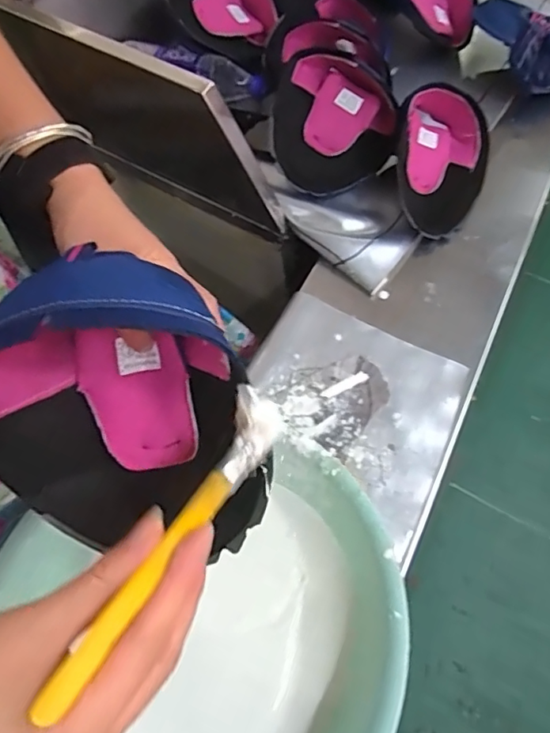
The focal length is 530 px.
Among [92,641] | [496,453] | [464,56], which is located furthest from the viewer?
[464,56]

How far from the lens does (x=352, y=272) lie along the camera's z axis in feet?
2.112

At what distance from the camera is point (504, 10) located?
2.322 ft

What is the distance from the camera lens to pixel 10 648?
227 millimetres

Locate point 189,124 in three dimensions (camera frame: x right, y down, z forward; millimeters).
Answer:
(-149, -450, 941)

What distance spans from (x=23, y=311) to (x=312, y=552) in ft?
1.140

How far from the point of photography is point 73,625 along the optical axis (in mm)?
236

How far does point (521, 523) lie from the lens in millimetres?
547

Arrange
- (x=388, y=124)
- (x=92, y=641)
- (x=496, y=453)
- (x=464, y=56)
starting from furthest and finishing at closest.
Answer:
1. (x=464, y=56)
2. (x=388, y=124)
3. (x=496, y=453)
4. (x=92, y=641)

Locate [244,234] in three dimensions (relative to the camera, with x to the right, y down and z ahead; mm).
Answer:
(-37, -193, 737)

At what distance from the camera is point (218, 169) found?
0.980m

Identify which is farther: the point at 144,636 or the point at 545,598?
the point at 545,598

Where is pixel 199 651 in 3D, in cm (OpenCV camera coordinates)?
(-5.7, 23.7, 50.4)

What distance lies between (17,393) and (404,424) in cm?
38.3

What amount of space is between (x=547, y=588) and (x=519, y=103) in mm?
690

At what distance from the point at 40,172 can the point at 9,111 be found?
0.045 metres

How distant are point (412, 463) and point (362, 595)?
13.9cm

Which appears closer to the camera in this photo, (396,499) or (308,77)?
(396,499)

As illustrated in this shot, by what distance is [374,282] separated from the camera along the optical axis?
63.7cm

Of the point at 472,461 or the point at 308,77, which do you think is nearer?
the point at 472,461

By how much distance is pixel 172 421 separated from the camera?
0.372m

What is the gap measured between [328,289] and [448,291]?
6.01 inches

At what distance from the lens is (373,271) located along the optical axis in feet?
2.081
